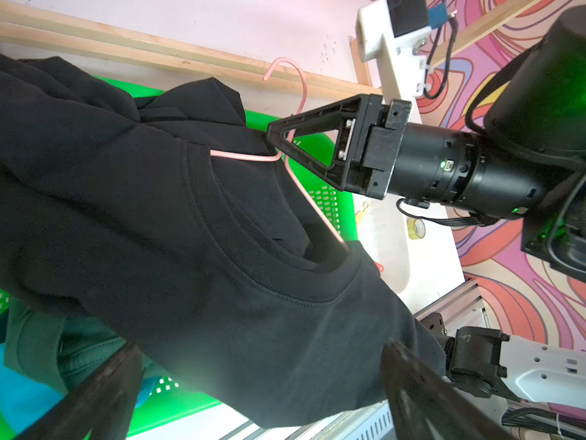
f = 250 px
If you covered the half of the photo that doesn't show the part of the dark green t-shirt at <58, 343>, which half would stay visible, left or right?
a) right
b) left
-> b
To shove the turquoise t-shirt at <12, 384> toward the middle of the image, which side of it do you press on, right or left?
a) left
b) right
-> a
